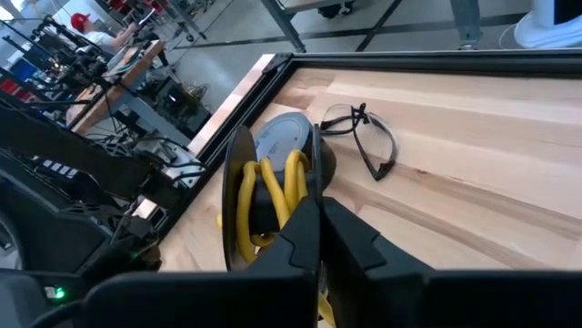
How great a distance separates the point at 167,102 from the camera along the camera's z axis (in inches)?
92.03

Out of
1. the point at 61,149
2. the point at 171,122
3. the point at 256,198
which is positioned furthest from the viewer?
the point at 171,122

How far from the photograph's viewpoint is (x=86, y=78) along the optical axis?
80.45 inches

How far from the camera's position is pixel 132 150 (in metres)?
0.478

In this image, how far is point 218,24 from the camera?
4374 millimetres

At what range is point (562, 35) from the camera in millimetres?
1157

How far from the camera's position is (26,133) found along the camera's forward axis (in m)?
0.341

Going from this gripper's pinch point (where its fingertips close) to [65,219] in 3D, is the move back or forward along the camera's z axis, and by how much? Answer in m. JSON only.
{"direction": "forward", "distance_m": 0.110}

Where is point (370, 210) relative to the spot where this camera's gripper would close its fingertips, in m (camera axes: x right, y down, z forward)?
(0.081, 0.036, 0.225)

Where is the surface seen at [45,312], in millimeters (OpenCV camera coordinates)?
(-111, 68, 133)

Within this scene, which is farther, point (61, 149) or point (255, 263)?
point (61, 149)

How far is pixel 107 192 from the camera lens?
448 mm

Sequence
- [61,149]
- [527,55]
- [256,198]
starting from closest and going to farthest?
[256,198] → [527,55] → [61,149]

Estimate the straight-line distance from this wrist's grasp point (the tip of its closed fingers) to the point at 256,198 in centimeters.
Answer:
2.3

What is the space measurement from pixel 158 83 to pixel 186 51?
248.9 centimetres

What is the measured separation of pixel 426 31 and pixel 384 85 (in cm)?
152.9

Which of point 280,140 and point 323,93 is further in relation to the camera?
point 323,93

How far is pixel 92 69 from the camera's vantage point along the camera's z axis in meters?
1.864

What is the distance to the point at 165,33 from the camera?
14.541 ft

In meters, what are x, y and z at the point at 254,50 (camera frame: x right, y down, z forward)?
(-0.362, -1.135, 3.007)

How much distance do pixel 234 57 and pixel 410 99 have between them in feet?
10.180

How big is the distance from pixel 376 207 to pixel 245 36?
11.381 ft

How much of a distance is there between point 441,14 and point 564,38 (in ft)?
2.251

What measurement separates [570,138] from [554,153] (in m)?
0.019

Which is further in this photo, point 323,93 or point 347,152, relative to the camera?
point 323,93

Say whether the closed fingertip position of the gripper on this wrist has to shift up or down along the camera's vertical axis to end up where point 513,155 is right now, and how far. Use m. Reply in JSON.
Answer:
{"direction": "up", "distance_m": 0.025}

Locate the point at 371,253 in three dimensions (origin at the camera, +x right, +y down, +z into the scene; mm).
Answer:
(18, 20, 65)
